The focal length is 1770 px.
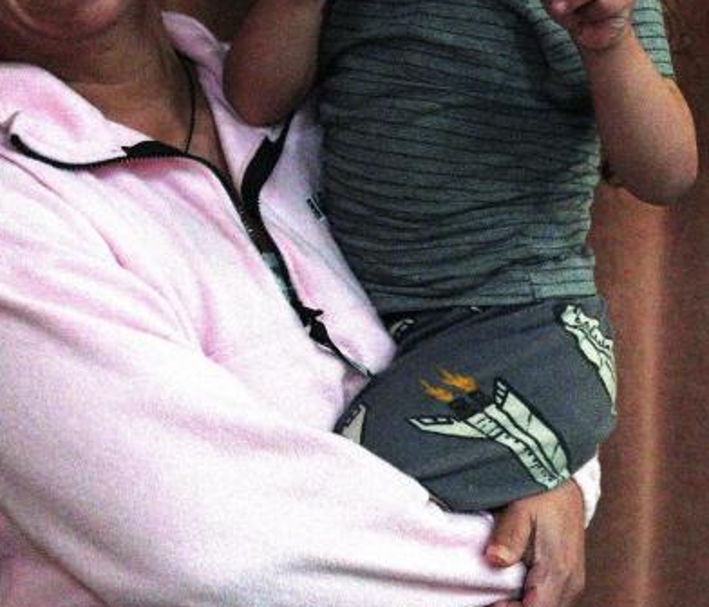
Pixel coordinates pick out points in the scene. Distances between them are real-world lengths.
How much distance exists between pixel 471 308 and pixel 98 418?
1.21ft

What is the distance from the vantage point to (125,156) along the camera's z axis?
1.31m

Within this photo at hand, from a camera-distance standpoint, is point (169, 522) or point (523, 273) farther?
point (523, 273)

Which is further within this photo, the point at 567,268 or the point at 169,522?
the point at 567,268

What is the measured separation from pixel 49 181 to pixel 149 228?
8 cm

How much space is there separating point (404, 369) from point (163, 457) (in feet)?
0.86

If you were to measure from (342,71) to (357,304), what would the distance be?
0.65 feet

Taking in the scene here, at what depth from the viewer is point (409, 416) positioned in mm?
1336

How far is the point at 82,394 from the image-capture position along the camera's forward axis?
1.18 meters

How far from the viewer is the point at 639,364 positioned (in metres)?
2.11

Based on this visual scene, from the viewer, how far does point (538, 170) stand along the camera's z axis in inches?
56.5

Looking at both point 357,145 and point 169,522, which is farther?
point 357,145

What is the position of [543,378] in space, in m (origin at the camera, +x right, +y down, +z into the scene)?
(0.15, 0.06, 1.39)

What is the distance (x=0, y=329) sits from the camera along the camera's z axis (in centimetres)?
120

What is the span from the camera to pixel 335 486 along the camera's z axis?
3.99 feet

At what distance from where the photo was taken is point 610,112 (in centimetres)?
132

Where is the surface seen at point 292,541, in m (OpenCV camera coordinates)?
(-0.04, 0.16, 1.19)

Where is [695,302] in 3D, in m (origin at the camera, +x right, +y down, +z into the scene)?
(0.41, 0.00, 2.16)

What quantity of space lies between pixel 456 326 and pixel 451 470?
0.14 m

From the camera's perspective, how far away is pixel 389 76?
4.71 ft

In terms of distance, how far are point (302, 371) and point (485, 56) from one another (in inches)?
11.4
